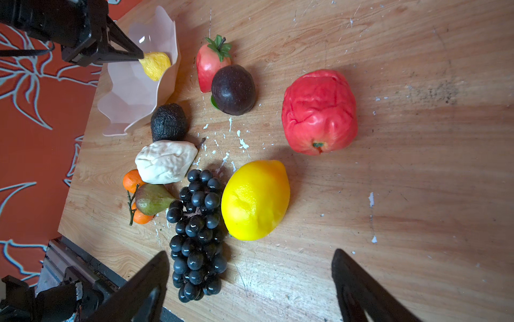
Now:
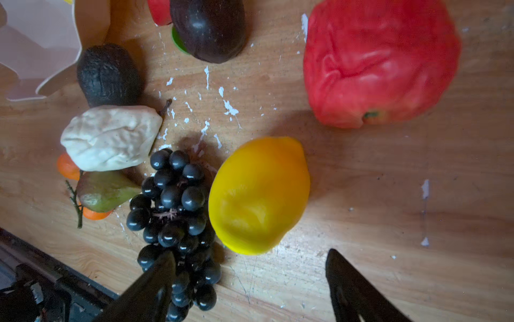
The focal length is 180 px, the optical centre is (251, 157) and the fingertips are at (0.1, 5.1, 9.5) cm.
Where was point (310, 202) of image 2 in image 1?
[293, 209]
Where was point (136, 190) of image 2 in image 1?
[172, 200]
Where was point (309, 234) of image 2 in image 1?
[293, 235]
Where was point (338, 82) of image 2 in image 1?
[294, 126]
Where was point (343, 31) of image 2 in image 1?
[294, 101]
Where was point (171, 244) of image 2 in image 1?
[194, 232]
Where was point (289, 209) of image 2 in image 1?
[275, 210]
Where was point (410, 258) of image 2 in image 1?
[364, 252]
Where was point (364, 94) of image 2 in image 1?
[306, 132]
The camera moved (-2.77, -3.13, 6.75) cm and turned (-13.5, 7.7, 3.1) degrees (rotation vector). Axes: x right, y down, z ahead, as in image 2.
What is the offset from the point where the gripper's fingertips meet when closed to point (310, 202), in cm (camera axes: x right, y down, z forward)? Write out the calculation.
Same point in image 1: (293, 209)
Lens distortion: small
With the camera's turn undone = (293, 209) rotated by (13.5, -7.7, -3.1) degrees = (268, 163)
Parallax in x = 268 - 310 = -42 px
Pixels from centre = 268 - 251 = 17 px
Depth = (focal length * move right - pixels from centre * move ahead) / parallax = (180 * (-2.77) - 17 * 6.75) / (-42) = (-498.6 - 114.75) / (-42) = -613.35 / (-42) = 14.6 cm
Right of the camera ≈ 4.8 cm
Down from the camera ≈ 3.4 cm
From the fingertips = (right, down, depth) - fingertips = (4.8, 3.4, 14.6) - (0.1, 5.1, 9.5) = (4.7, -1.7, 5.1) cm
Between the fingers? no
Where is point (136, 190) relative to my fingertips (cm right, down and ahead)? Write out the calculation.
Same point in image 1: (172, 200)
Lens distortion: small
With the camera's turn undone = (172, 200) rotated by (13.5, -7.7, -3.1) degrees = (146, 163)
Parallax in y = 163 - 190 = -27 px
Pixels from centre = 163 - 157 = 6 px
Depth = (focal length * move down - pixels from centre * move ahead) / parallax = (180 * (-3.13) - 6 * 6.75) / (-27) = (-563.4 - 40.5) / (-27) = -603.9 / (-27) = 22.4 cm
Right of the camera ≈ -14.4 cm
Down from the camera ≈ 3.9 cm
From the fingertips = (right, down, depth) - fingertips = (-14.4, 3.9, 22.4) - (0.1, 5.1, 9.5) = (-14.5, -1.2, 12.9) cm
Between the fingers? no
